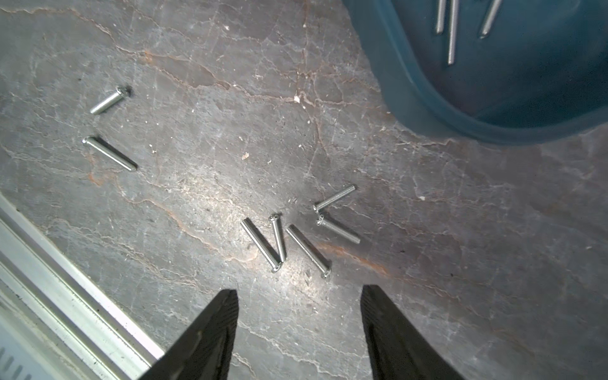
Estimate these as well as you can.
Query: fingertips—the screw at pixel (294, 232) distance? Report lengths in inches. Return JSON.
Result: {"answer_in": 2.5}
